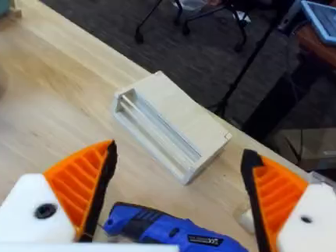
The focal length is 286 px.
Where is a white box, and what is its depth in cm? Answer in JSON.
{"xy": [170, 133], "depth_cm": 47.7}
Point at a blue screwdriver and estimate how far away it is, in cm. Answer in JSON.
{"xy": [177, 234], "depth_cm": 37.3}
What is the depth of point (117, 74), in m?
0.57
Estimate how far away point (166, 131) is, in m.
0.48
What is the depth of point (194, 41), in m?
2.34
